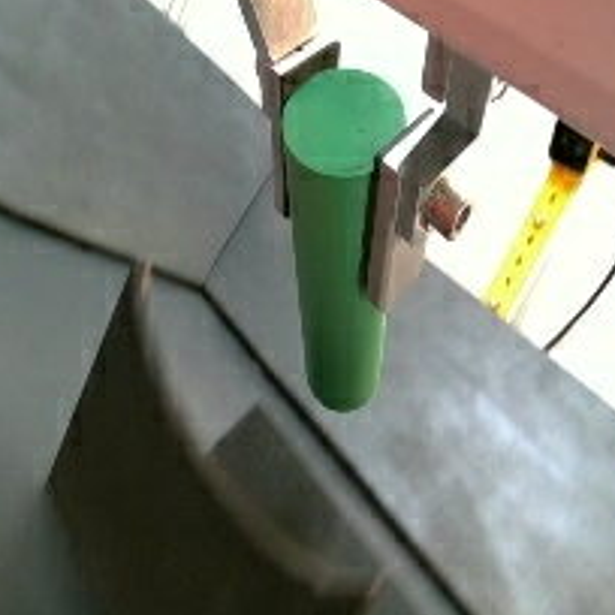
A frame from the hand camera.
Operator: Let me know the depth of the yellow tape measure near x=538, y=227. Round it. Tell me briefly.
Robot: From the viewpoint of this photo, the yellow tape measure near x=538, y=227 is 50cm away.
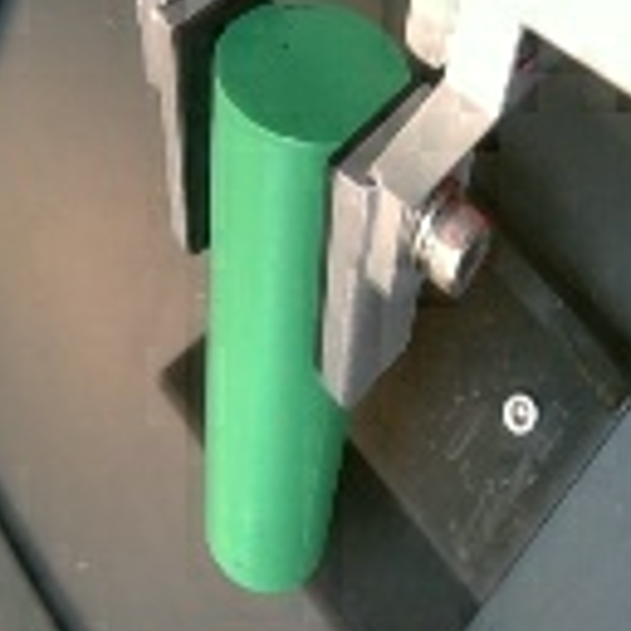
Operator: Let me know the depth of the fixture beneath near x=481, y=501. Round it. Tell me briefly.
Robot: From the viewpoint of this photo, the fixture beneath near x=481, y=501 is 25cm away.
